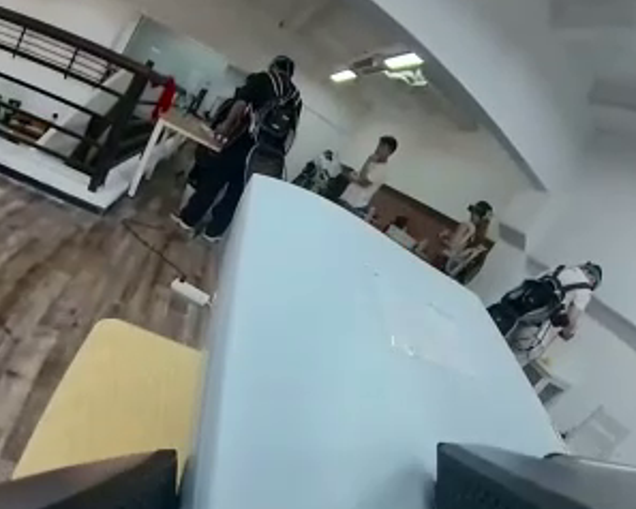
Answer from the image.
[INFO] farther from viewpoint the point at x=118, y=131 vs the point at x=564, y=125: point at x=564, y=125
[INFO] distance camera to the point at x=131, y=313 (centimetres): 139
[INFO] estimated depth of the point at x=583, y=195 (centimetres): 287
